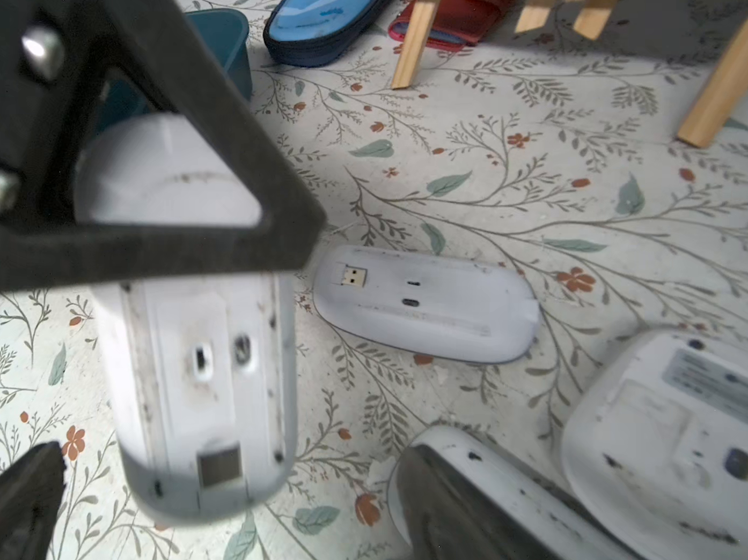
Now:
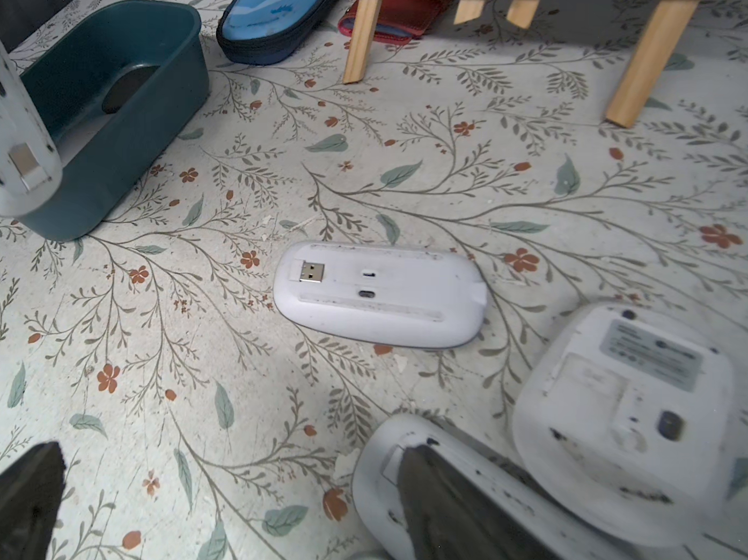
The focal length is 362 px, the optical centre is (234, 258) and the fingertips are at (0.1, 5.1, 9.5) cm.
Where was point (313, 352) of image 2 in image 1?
[350, 356]
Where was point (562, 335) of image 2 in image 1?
[619, 360]
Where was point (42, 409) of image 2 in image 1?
[80, 389]
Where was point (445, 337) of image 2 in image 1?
[491, 352]
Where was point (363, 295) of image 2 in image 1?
[406, 303]
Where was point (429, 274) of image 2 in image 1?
[477, 287]
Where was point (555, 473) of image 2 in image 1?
[607, 501]
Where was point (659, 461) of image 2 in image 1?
[724, 499]
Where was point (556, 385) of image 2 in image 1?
[611, 410]
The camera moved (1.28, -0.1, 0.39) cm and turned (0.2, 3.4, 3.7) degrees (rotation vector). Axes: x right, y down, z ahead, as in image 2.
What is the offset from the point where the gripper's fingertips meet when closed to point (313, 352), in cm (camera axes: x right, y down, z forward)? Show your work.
Match in image 1: (350, 356)
Lens distortion: small
Corrected for the turn = (350, 356) rotated by (-0.2, -3.4, -3.7) degrees = (333, 349)
Disparity in x = 333 - 313 = 20 px
Pixels from centre = 333 - 234 = 99 px
Depth = (focal length * move right - pixels from centre * move ahead) / disparity = (362 * 1.28 - 99 * 0.39) / 20 = (463.36 - 38.61) / 20 = 424.75 / 20 = 21.2 cm
Right of the camera ≈ 4.7 cm
Down from the camera ≈ 5.1 cm
From the fingertips = (right, down, depth) - fingertips = (4.7, 5.1, 21.2) - (0.1, 5.1, 9.5) = (4.6, 0.0, 11.7) cm
Between the fingers? no
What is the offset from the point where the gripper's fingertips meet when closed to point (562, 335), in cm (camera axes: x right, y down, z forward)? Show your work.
Match in image 1: (619, 360)
Lens distortion: small
Corrected for the turn = (619, 360) rotated by (-0.2, -3.4, -3.7) degrees = (582, 332)
Disparity in x = 582 - 562 = 20 px
Pixels from centre = 582 - 234 = 348 px
Depth = (focal length * move right - pixels from centre * move ahead) / disparity = (362 * 1.28 - 348 * 0.39) / 20 = (463.36 - 135.72) / 20 = 327.64 / 20 = 16.4 cm
Right of the camera ≈ 15.0 cm
Down from the camera ≈ 3.3 cm
From the fingertips = (right, down, depth) - fingertips = (15.0, 3.3, 16.4) - (0.1, 5.1, 9.5) = (14.9, -1.8, 6.9) cm
Between the fingers? no
